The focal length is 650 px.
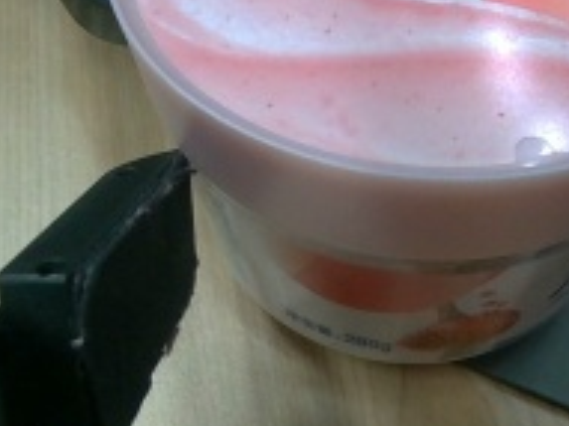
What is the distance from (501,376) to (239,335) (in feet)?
0.188

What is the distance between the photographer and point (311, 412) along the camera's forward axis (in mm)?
138

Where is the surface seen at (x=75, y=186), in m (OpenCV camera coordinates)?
(-0.052, -0.007, 0.171)

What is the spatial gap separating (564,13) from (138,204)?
0.175ft

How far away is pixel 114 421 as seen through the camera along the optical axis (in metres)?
0.071

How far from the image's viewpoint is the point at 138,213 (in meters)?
0.072

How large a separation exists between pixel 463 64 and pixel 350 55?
13mm

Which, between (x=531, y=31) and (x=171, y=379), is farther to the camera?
(x=171, y=379)

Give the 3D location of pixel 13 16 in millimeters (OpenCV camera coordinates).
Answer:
(-82, -61, 204)

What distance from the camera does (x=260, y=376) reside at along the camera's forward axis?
14.3 centimetres

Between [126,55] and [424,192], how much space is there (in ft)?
0.488

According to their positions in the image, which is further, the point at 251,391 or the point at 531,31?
the point at 251,391

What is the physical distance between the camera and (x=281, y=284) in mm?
100

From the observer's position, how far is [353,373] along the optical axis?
0.141 meters

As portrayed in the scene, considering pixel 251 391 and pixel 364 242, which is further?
pixel 251 391

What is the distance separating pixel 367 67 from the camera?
0.228 ft

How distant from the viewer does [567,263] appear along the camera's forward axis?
0.276 ft
